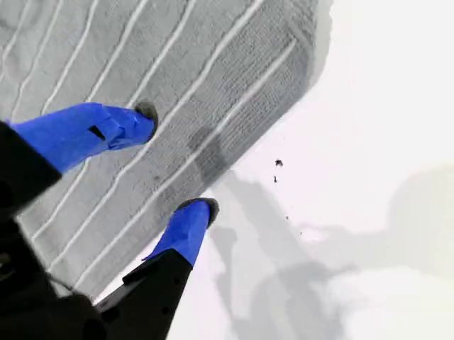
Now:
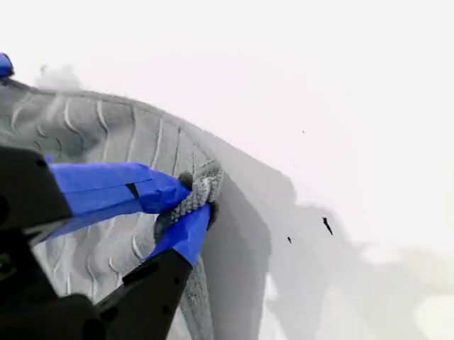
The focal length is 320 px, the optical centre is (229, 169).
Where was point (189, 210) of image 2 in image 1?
moved
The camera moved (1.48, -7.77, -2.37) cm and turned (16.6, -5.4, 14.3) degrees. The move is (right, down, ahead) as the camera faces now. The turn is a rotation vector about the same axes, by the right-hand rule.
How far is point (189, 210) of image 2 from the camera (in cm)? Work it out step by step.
Match in image 1: it moved, so can't triangulate
Depth by eye: about 12.4 cm
